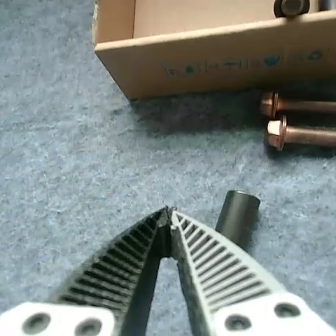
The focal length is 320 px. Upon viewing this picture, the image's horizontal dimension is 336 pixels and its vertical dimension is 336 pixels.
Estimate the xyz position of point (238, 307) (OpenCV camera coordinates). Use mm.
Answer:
(17, 34, 76)

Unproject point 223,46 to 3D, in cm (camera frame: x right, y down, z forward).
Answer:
(2.8, -6.1, 15.7)

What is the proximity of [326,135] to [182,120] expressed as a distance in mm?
82

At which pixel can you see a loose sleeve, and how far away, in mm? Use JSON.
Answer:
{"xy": [237, 217], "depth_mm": 152}

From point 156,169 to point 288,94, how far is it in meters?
0.09

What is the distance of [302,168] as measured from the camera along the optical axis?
0.17 m

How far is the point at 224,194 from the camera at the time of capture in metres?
0.17

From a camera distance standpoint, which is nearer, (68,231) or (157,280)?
(157,280)

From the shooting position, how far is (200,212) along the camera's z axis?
0.17 m

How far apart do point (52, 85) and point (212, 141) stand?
0.12 metres

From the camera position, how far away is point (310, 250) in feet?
0.50

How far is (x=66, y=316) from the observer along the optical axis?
0.07 m

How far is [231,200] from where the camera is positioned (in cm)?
15.6

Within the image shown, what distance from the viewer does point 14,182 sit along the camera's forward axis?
8.25 inches

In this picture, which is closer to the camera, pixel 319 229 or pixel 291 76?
pixel 319 229

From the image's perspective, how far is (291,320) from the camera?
0.07m

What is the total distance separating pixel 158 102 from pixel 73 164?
6.6 centimetres
